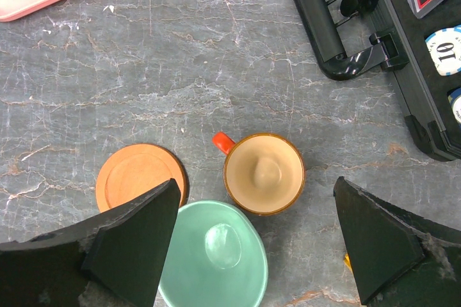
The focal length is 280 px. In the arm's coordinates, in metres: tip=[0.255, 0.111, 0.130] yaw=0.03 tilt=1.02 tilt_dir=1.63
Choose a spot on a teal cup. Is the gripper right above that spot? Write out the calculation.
Teal cup: at (214, 276)
Going straight down, the gripper lands at: (260, 187)
Offset right in the picture ≈ -0.044 m
Offset up in the picture ≈ -0.082 m
Picture right, in the arm's axes = (cos(yaw), sin(yaw)) = (cos(0.03), sin(0.03)) = (1.000, 0.030)
Picture up, in the arm's axes = (-sin(yaw), cos(yaw)) = (-0.030, 1.000)
Move = offset right * picture right + offset up * picture up = -0.044 * (1.000, 0.030) + (-0.082) * (-0.030, 1.000) = (-0.042, -0.083) m
New position = tip + move = (0.255, 0.111) + (-0.042, -0.083) = (0.213, 0.028) m
Distance to move = sqrt((-0.042)^2 + (-0.083)^2) = 0.093 m
Lined up (within 0.02 m)? 0.093 >= 0.02, so no
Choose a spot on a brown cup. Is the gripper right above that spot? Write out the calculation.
Brown cup: at (263, 171)
Going straight down, the gripper lands at: (260, 187)
Offset right in the picture ≈ 0.002 m
Offset up in the picture ≈ 0.012 m
Picture right, in the arm's axes = (cos(yaw), sin(yaw)) = (cos(0.03), sin(0.03)) = (1.000, 0.030)
Picture up, in the arm's axes = (-sin(yaw), cos(yaw)) = (-0.030, 1.000)
Move = offset right * picture right + offset up * picture up = 0.002 * (1.000, 0.030) + 0.012 * (-0.030, 1.000) = (0.002, 0.012) m
New position = tip + move = (0.255, 0.111) + (0.002, 0.012) = (0.257, 0.123) m
Distance to move = sqrt(0.002^2 + 0.012^2) = 0.012 m
Lined up (within 0.02 m)? 0.012 < 0.02, so yes
